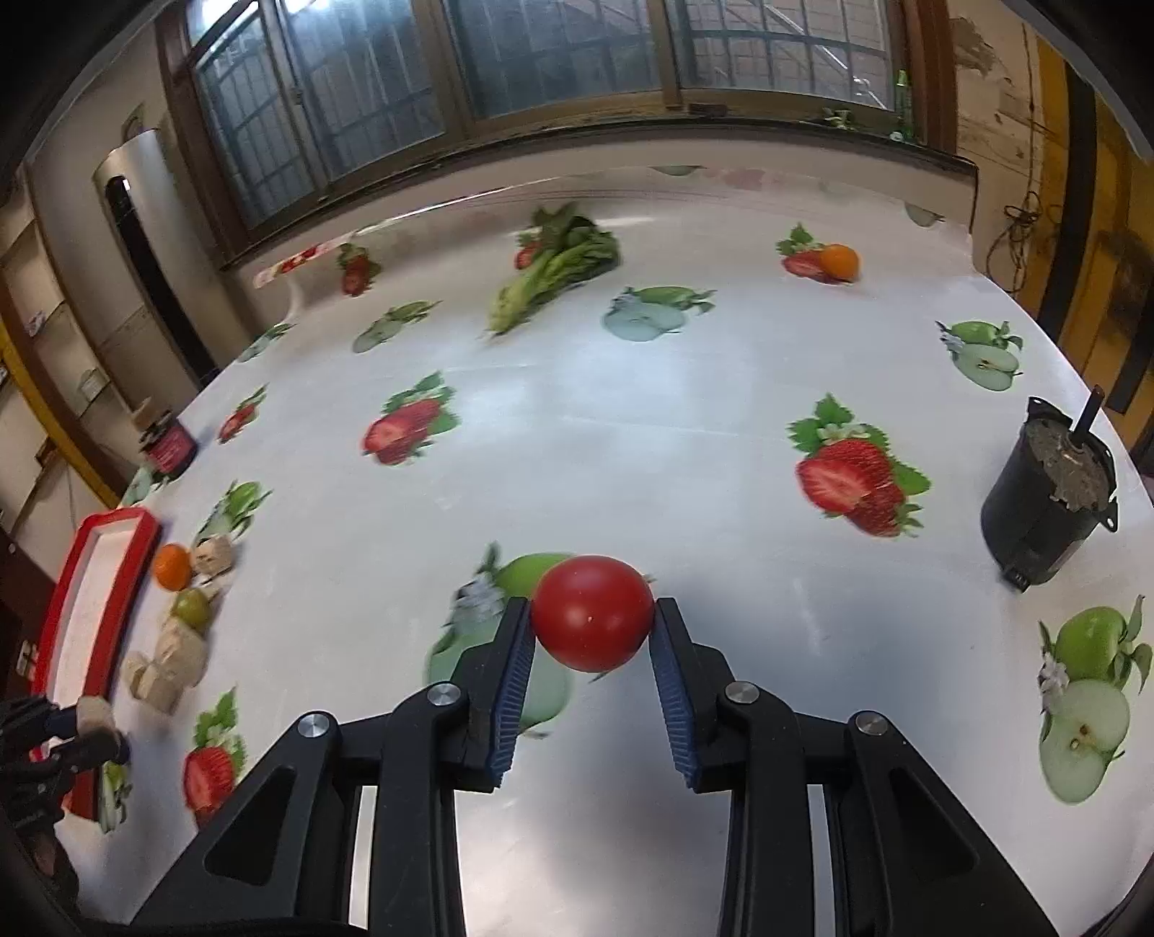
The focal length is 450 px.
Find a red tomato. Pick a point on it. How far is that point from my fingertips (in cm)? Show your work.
Where the fingertips would meet: at (591, 618), depth ≈ 12.9 cm
Red tomato: at (591, 610), depth ≈ 10.6 cm
Forward = object depth − fingertip depth = 10.6 − 12.9 = -2.3 cm
Right of the fingertips ≈ 0.0 cm
Down from the fingertips ≈ -0.9 cm
Distance = √(forward² + right² + down²) = √((-2.3)² + 0.0² + (-0.9)²) = 2.5 cm
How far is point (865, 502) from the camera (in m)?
0.18
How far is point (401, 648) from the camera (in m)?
0.17
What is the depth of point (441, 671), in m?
0.17
